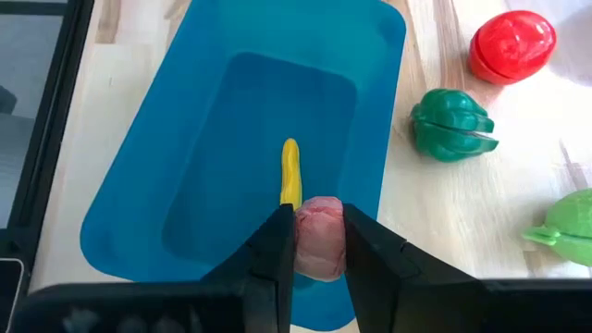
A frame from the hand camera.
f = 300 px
Could you estimate how far the surface at <539, 224> is from the camera?
a. 53.2 cm b. 21.3 cm c. 33.7 cm
Answer:
b
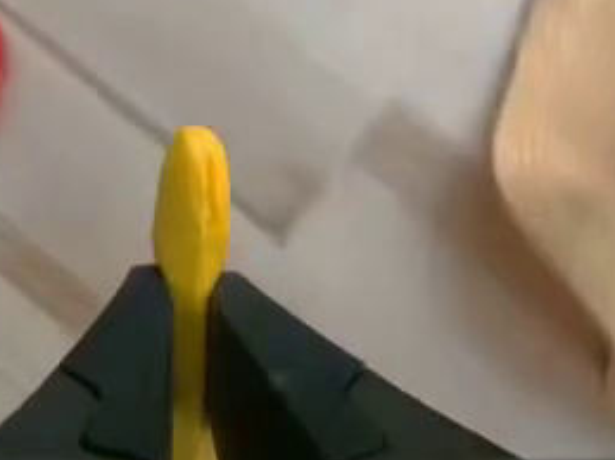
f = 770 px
Could you estimate how far the surface at <447, 29> is from the camera?
a. 19.0 cm b. 12.7 cm
Answer:
a
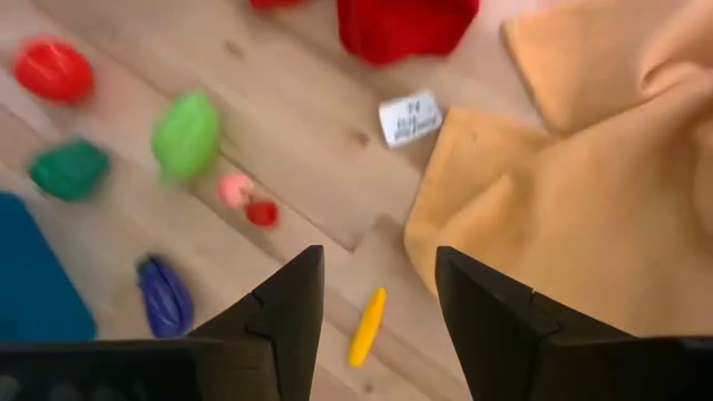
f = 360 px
Could you estimate how far the surface at <156, 248> is from the camera?
a. 75.4 cm b. 48.9 cm c. 31.8 cm d. 20.6 cm
Answer:
c
